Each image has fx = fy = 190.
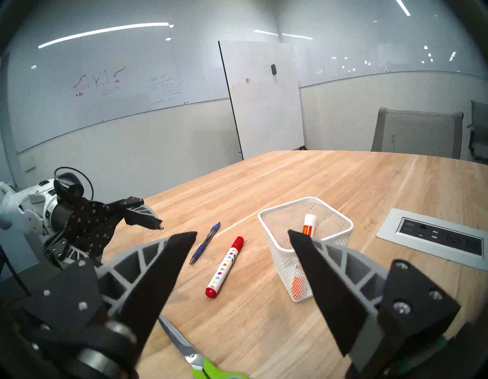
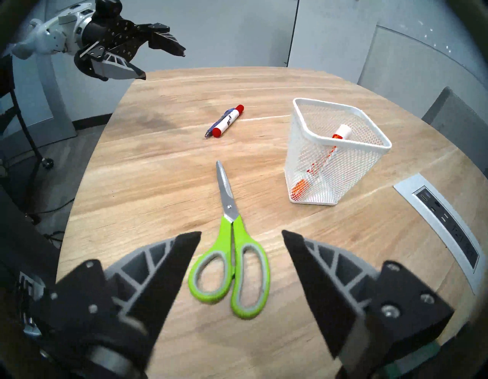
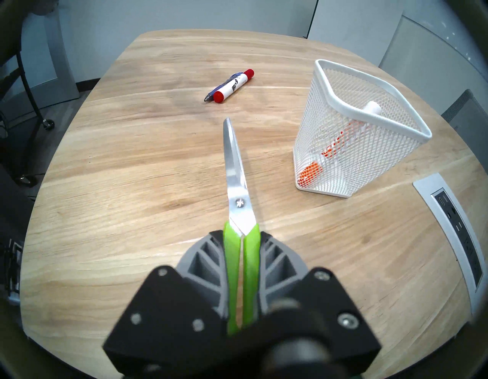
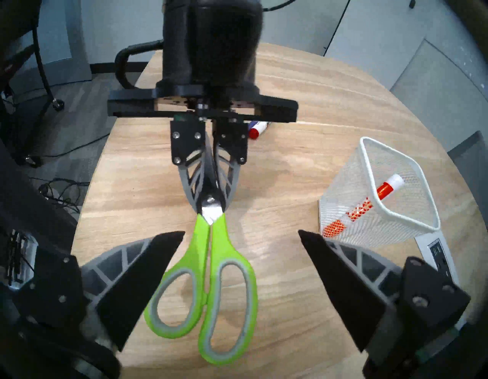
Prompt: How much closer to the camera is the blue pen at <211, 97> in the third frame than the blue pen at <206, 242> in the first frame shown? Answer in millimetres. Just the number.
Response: 109

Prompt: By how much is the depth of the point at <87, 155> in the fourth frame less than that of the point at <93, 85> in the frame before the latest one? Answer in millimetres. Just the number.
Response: 528

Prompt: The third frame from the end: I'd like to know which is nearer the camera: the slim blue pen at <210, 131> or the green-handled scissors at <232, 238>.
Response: green-handled scissors

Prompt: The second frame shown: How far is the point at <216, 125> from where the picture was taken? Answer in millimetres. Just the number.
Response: 350

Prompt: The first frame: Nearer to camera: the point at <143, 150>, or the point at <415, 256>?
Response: point at <415, 256>

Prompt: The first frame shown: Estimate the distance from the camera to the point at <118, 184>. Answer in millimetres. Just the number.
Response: 1732

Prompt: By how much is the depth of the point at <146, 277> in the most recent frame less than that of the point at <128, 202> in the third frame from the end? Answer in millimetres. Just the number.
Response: 151

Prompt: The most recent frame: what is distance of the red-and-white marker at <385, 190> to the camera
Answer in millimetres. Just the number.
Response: 206

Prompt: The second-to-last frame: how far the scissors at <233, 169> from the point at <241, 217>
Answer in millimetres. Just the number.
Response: 40

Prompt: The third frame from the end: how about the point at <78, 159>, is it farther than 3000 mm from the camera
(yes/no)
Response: No

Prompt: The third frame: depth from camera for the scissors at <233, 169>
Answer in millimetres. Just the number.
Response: 144

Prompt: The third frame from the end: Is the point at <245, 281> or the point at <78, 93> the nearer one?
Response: point at <245, 281>

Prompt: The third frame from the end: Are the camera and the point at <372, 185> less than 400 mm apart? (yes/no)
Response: Yes

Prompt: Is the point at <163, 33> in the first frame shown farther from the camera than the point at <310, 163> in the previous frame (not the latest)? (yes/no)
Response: Yes

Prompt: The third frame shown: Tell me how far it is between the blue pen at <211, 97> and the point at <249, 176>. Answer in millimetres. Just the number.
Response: 165

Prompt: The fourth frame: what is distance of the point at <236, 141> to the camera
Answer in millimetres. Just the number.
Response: 147

